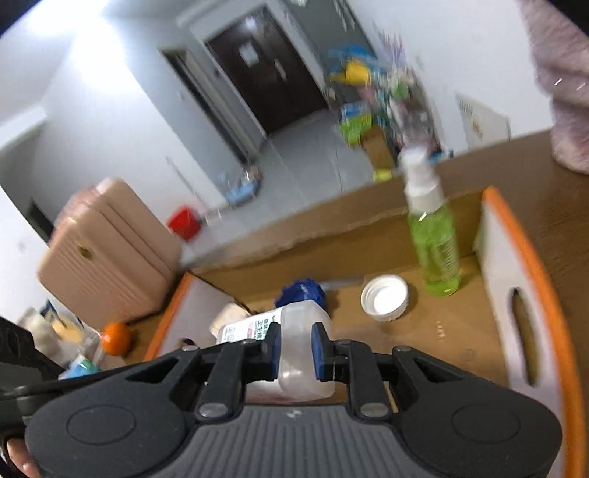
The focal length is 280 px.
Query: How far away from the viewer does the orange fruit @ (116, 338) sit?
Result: Roughly 39.9cm
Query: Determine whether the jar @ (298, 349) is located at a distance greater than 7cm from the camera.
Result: Yes
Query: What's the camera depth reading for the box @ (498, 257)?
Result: Roughly 17.2cm
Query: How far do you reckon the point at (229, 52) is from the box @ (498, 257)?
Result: Roughly 471.8cm
